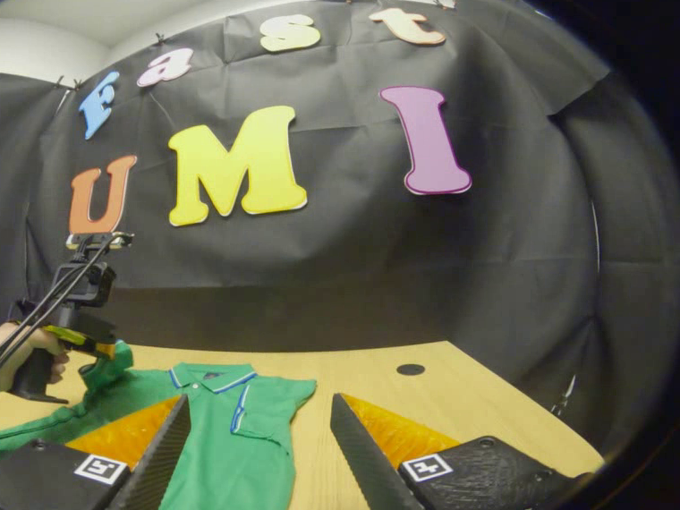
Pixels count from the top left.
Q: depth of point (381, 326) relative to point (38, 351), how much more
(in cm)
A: I'd say 46.2 centimetres.
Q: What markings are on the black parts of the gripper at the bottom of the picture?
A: Each side has a square black-and-white printed marker on it.
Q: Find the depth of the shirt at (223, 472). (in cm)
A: The depth is 20.5 centimetres.
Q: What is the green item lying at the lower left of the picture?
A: A polo shirt
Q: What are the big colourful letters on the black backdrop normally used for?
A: Spelling out words or names for display
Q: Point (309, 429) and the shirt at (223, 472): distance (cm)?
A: It comes to 13.8 centimetres.
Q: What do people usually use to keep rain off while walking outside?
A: An umbrella
